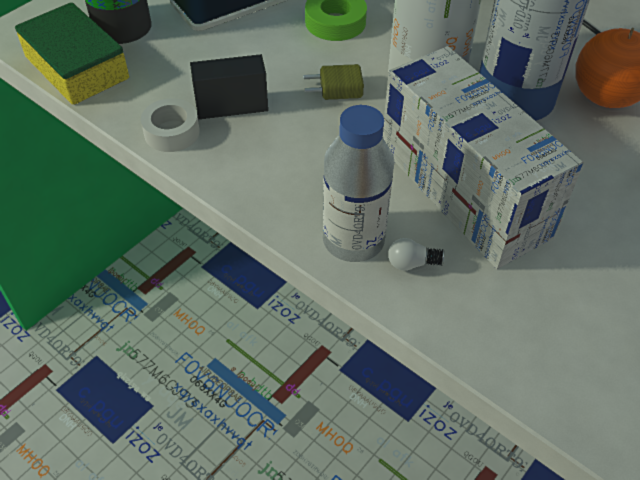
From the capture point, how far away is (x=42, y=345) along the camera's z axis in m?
1.56

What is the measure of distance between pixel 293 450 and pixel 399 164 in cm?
90.4

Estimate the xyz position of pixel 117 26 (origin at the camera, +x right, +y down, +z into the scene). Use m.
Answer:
(-0.200, -0.211, 0.746)

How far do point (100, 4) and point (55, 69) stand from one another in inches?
3.54

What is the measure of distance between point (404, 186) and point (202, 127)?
19.3 centimetres

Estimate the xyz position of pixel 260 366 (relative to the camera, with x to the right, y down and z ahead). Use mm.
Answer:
(-121, 257, 1533)

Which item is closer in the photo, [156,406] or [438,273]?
[438,273]

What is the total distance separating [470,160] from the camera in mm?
557

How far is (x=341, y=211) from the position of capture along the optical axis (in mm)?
550

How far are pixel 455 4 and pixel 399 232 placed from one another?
0.658ft

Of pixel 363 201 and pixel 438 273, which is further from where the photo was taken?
pixel 438 273

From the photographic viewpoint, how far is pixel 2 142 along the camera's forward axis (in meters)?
1.27

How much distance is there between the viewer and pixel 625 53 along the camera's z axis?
658mm

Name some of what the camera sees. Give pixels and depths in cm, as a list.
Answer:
- bulb (413, 255): 57.1 cm
- box (229, 86): 67.0 cm

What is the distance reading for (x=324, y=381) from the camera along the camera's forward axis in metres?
1.51

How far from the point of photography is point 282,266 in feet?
1.98

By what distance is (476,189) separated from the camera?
22.30 inches

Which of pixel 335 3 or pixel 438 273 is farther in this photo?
pixel 335 3
